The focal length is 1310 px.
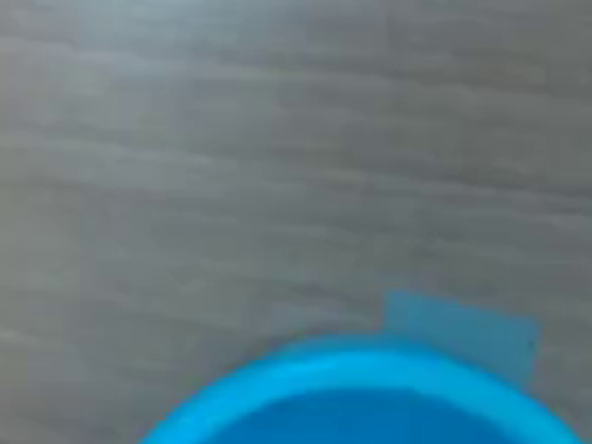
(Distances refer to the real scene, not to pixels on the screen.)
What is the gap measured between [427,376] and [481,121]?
0.287 ft

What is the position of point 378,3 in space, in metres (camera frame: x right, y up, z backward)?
(0.018, 0.047, -0.289)

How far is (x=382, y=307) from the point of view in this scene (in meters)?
0.293

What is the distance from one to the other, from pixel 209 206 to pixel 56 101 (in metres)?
0.041

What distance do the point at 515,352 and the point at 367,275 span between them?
37mm

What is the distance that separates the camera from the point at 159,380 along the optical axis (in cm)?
29.6

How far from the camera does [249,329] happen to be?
295 mm

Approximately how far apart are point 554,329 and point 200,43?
10.0 centimetres

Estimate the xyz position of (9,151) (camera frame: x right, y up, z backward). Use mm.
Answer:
(-64, 16, -293)

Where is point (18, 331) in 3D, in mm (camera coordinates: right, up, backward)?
(-64, -25, -296)

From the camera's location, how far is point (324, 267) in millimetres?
293

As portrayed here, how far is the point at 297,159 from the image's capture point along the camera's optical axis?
29.1 cm

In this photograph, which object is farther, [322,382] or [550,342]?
[550,342]

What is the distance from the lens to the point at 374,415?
11.32 inches

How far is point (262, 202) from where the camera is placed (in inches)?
11.51

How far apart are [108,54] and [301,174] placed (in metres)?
0.050

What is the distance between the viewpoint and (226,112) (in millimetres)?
291

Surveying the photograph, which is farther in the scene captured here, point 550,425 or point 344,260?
point 344,260

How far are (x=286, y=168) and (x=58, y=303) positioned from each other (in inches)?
2.37

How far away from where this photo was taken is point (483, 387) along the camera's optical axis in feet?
0.714
